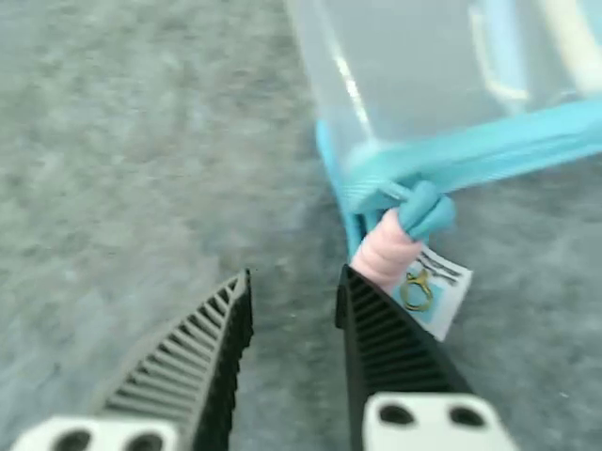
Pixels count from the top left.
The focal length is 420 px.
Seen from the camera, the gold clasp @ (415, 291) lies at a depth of 14.9 cm.
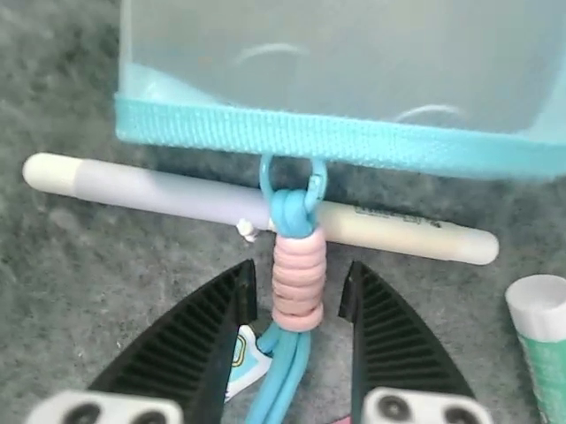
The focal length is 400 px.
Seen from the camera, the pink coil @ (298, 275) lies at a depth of 11.4 cm.
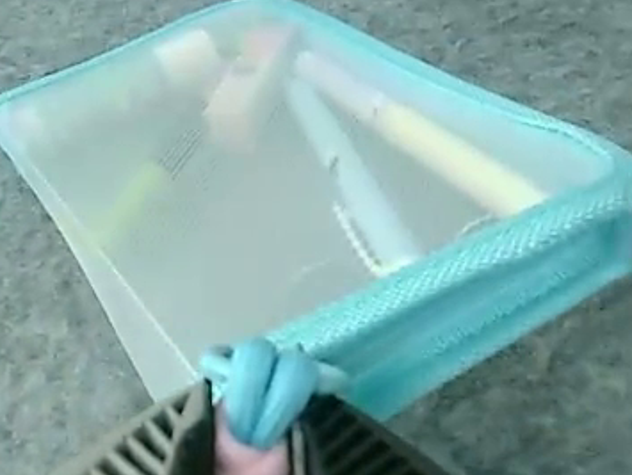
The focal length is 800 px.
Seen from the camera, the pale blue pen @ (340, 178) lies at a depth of 25.1 cm.
